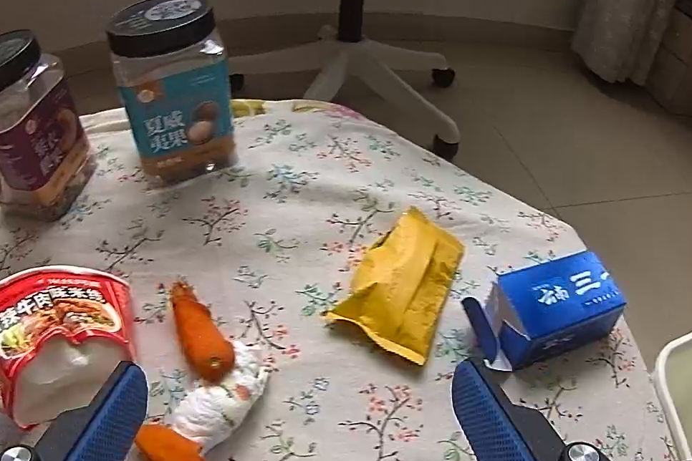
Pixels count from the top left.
Query: Is the width of the yellow packet over 30mm? Write 1 for yes and 0 for no.
Result: 1
Query: Where the red noodle cup is the reference, is the yellow packet right or left of it in the photo?
Result: right
Query: I'm trying to figure out the layout here. Is the red noodle cup on the left or the right of the blue box located at (560, 307) in the photo?
Result: left
Query: On the screen, to get to the crumpled tissue, which vertical direction does the yellow packet need to take?
Result: down
Query: In the picture, would the blue box located at (560, 307) be moved right or left to get to the crumpled tissue?
Result: left
